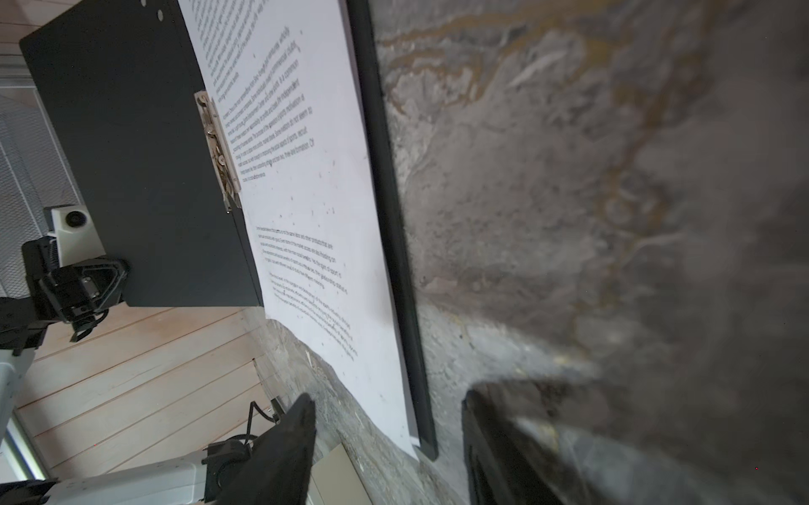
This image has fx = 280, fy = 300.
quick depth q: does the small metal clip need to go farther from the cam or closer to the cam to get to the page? Closer.
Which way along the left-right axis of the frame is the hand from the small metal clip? Right.
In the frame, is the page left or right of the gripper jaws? Left.
